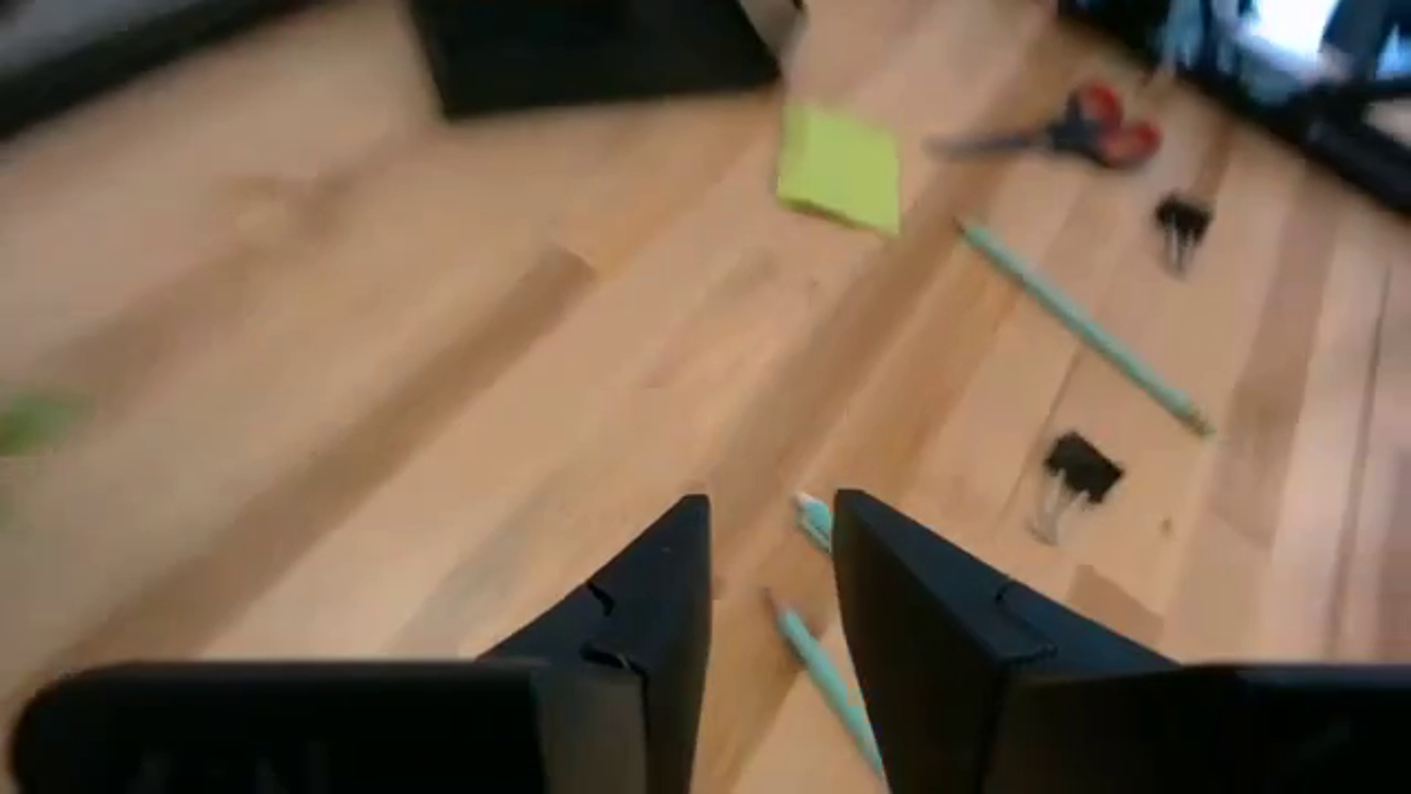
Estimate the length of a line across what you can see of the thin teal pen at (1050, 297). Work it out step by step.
True span ≈ 18.5 cm
Endpoints: (957, 219), (1211, 432)
Apparent span = √((1211 - 957)² + (432 - 219)²) = 331 px
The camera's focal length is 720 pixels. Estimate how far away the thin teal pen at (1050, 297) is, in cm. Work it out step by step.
Distance = focal length · true span / apparent span = 720 · 18.5 / 331 = 40.2 cm
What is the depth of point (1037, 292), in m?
0.413
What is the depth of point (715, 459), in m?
0.317
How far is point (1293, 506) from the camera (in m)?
0.386
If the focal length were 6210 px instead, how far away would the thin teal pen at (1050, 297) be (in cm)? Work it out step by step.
Distance = focal length · true span / apparent span = 6210 · 18.5 / 331 = 347.1 cm
